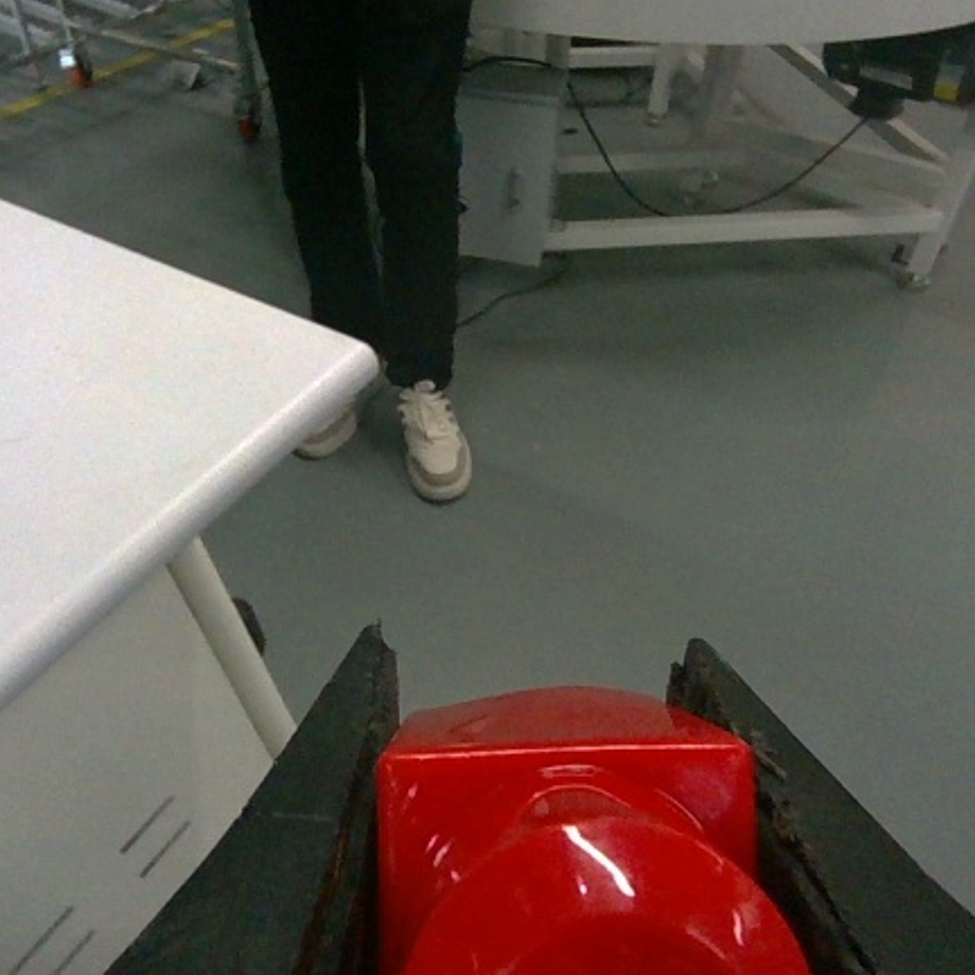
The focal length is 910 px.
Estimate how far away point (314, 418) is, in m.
0.481
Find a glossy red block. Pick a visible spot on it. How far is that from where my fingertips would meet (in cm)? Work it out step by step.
Where the fingertips would meet: pixel (529, 663), depth ≈ 10.1 cm
Glossy red block: pixel (567, 829), depth ≈ 6.4 cm
Ahead = object depth - fingertip depth = 6.4 - 10.1 = -3.7 cm
Right of the fingertips ≈ -0.1 cm
Down from the fingertips ≈ 0.3 cm
Total distance = √(ahead² + right² + down²) = √((-3.7)² + (-0.1)² + 0.3²) = 3.7 cm
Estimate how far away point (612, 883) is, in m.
0.061
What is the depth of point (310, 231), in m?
1.459
